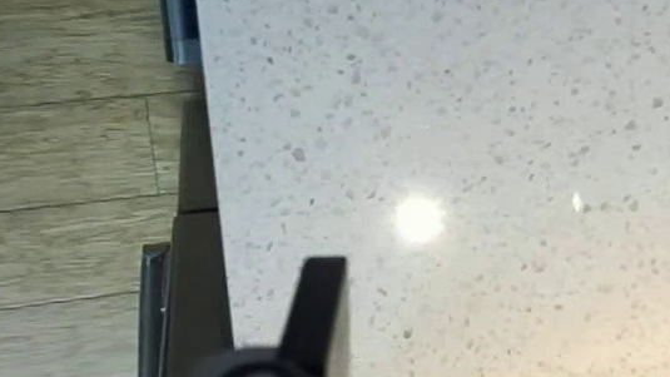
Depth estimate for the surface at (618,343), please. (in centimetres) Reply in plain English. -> The camera is separated from the surface at (618,343) by 38.9 cm.
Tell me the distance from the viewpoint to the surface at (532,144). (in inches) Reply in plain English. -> The estimated depth of the surface at (532,144) from the camera is 14.0 in.
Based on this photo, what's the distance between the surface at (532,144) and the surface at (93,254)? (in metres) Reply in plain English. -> As the crow flies, the surface at (532,144) to the surface at (93,254) is 1.063 m.
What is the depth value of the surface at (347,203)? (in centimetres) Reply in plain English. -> Measured from the camera, the surface at (347,203) is 35.3 cm away.
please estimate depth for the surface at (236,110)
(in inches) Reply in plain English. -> The camera is separated from the surface at (236,110) by 13.3 in.
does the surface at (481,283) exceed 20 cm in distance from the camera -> yes
